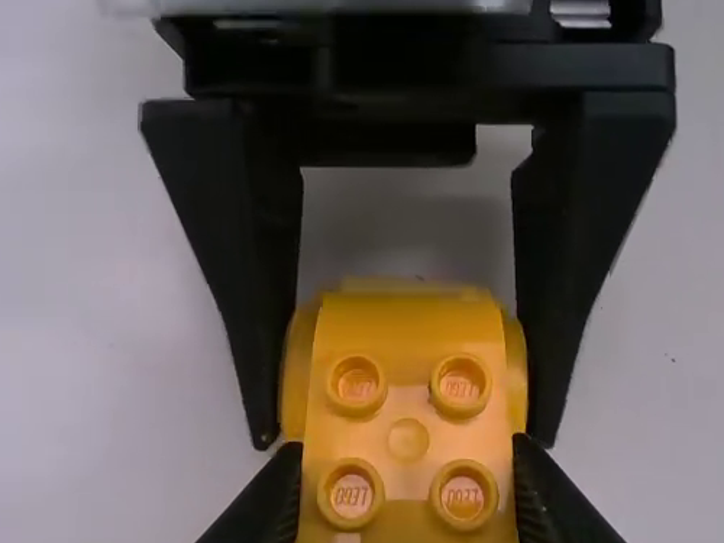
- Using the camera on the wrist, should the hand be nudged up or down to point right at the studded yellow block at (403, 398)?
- up
